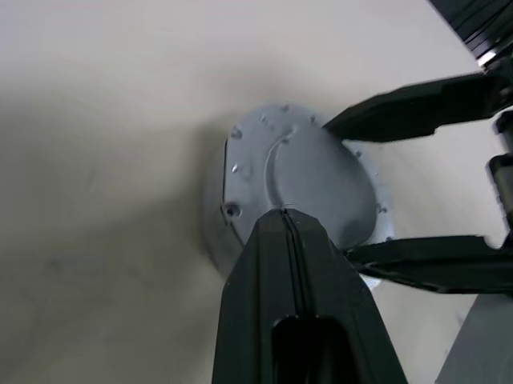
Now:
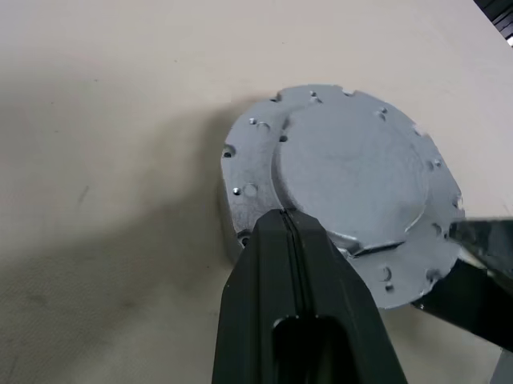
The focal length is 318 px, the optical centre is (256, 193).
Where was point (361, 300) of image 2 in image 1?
on the gripper
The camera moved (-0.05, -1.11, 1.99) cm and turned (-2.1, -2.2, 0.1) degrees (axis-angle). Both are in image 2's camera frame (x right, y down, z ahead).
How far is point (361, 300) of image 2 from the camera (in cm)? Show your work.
Match in image 1: it moves with the camera, so can't triangulate
Estimated depth ~ 6.1 cm
